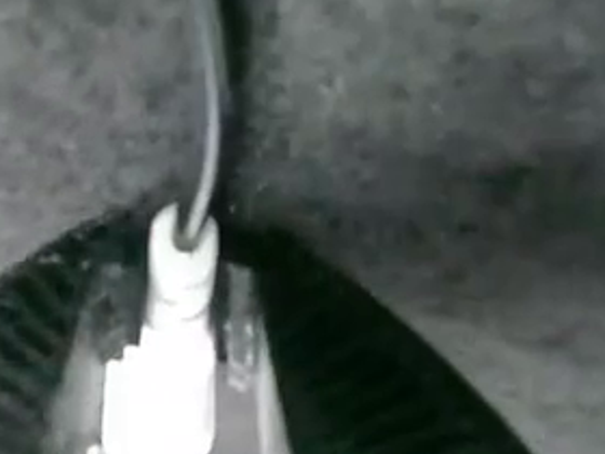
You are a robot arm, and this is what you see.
Is the white two-prong plug at pixel (163, 353) less than 5 centimeters from the camera? Return a boolean. false
Estimate the distance from the camera to point (74, 24). (Unit: centimeters) Answer in a sentence. Seen from the camera, point (74, 24) lies at a depth of 8.9 centimeters.
How far does the camera sit from point (409, 308)? (Unit: centimeters) Answer in a sentence. The camera is separated from point (409, 308) by 11.8 centimeters.
Depth of point (240, 236) from the viewer? (Unit: centimeters) Answer in a sentence. The depth of point (240, 236) is 11.6 centimeters.
Please compute the straight-line distance between the white two-prong plug at pixel (163, 353) and point (562, 269). (Unit: centimeters) Answer in a sentence. Measured in 3D, the distance from the white two-prong plug at pixel (163, 353) to point (562, 269) is 5.5 centimeters.
From point (240, 236), how far is point (91, 70)? (Unit: centimeters) Answer in a sentence. The distance separating point (240, 236) and point (91, 70) is roughly 3.0 centimeters.
